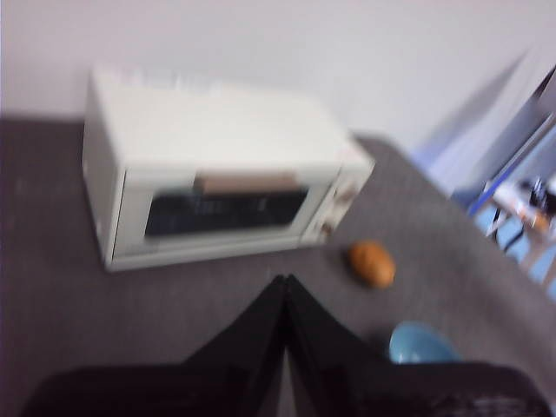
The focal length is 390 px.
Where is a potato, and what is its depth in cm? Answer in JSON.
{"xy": [372, 264], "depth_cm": 66.6}
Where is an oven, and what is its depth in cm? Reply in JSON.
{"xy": [216, 178], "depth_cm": 45.2}
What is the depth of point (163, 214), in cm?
46.8
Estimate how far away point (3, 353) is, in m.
0.413
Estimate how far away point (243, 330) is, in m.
0.092
